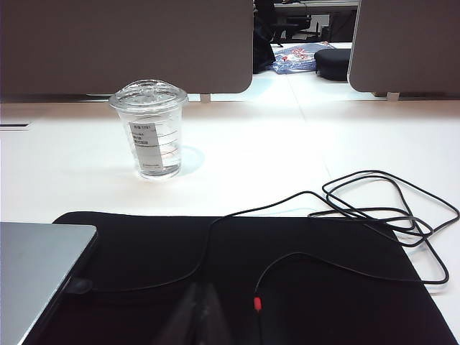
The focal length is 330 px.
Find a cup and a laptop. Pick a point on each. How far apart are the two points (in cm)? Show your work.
Cup: at (149, 106), depth ≈ 38.6 cm
Laptop: at (42, 254), depth ≈ 28.9 cm
Offset in the image plane ≈ 16.6 cm
Depth offset = 38.6 - 28.9 = 9.7 cm
Distance = √(offset in the image plane² + depth offset²) = √(16.6² + 9.7²) = 19.2 cm
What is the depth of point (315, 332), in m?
0.241
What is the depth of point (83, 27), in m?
0.632
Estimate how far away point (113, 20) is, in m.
0.623
